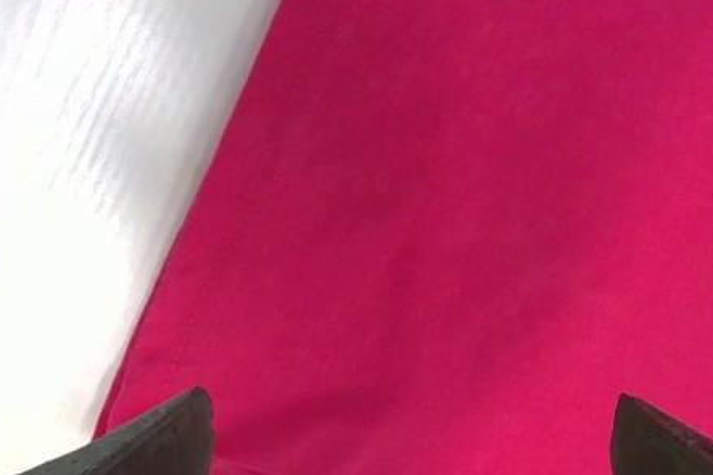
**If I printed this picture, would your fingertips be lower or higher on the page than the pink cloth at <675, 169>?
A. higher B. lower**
B

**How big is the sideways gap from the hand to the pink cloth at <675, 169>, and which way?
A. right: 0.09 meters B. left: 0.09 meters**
A

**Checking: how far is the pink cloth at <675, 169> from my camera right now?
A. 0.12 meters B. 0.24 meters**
B

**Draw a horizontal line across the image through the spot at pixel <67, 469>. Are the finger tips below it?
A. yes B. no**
B

